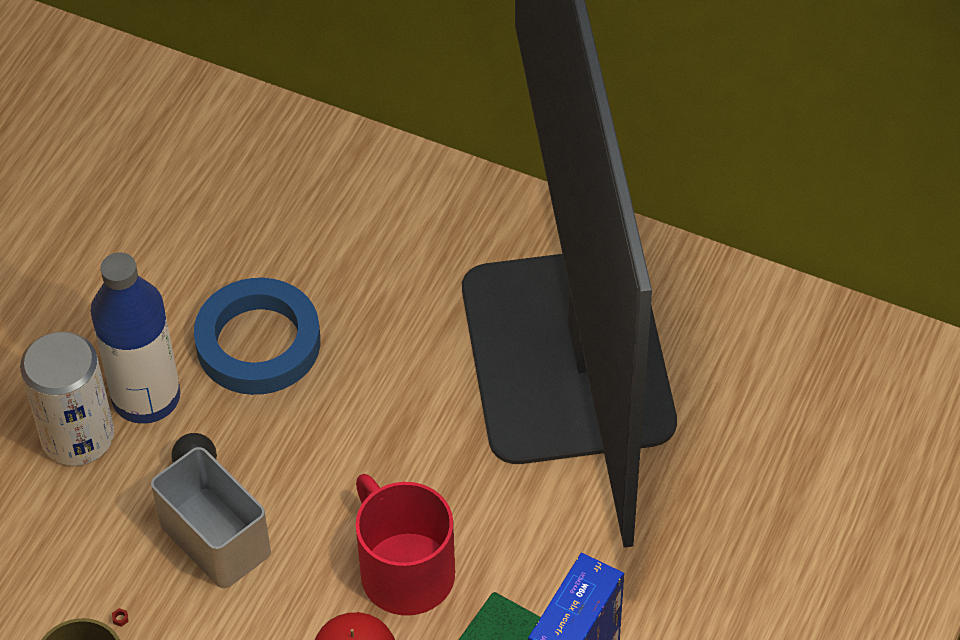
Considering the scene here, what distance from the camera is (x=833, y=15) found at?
357.1 centimetres

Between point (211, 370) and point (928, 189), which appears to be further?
point (928, 189)

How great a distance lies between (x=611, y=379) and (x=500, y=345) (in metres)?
0.346

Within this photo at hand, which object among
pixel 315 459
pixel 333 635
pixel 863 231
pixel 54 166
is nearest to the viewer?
pixel 333 635

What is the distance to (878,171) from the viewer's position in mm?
3408

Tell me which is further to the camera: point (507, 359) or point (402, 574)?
point (507, 359)

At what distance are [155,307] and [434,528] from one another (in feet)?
1.003

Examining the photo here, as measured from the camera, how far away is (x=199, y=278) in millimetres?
2378

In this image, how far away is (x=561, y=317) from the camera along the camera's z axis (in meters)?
2.335

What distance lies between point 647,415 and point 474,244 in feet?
0.832

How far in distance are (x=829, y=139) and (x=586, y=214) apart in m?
1.495

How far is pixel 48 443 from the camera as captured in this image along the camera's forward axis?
88.03 inches

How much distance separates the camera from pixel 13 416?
2.291 meters

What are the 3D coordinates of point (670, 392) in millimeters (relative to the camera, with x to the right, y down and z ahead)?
(171, 65, 2286)

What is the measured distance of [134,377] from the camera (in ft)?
7.297

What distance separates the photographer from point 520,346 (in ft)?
7.600

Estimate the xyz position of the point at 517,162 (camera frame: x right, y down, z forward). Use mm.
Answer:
(51, -212, 3425)
